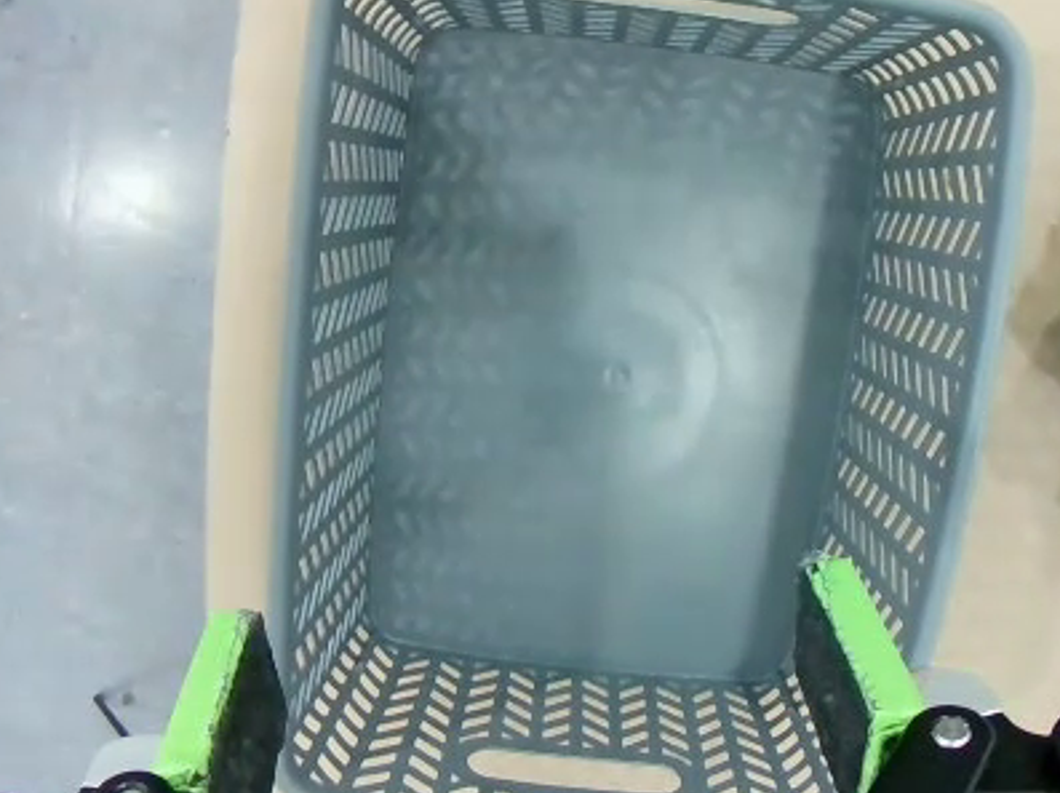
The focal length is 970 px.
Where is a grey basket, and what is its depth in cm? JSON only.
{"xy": [652, 217], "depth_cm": 40.1}
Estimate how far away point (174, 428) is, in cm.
132.9
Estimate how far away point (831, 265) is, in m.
0.40
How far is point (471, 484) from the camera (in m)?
0.42
